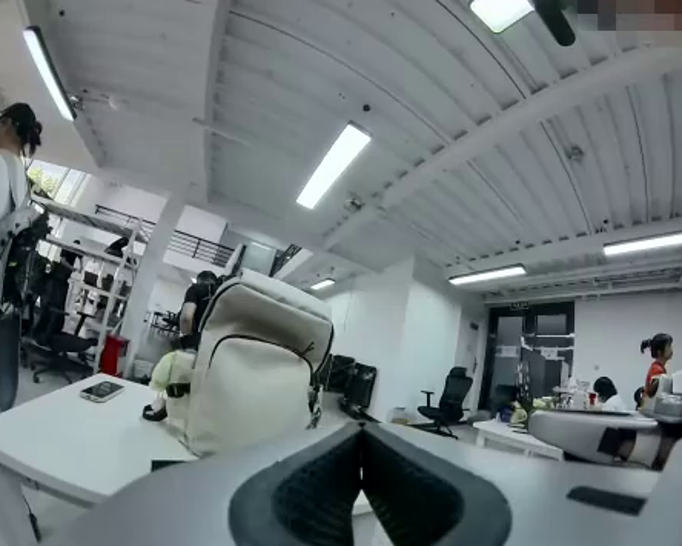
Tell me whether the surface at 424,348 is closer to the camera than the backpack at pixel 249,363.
Nope.

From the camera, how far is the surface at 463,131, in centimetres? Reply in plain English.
From the lens, the surface at 463,131 is about 170.5 cm away.

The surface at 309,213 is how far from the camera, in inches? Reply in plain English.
Relative to the camera, the surface at 309,213 sits at a depth of 140.5 in.

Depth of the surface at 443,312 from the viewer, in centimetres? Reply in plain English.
From where the picture was taken, the surface at 443,312 is about 390.5 cm away.

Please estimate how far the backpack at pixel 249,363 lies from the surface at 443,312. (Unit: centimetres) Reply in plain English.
The estimated distance from the surface at 443,312 to the backpack at pixel 249,363 is 403.9 cm.

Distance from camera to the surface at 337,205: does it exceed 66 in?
Yep.

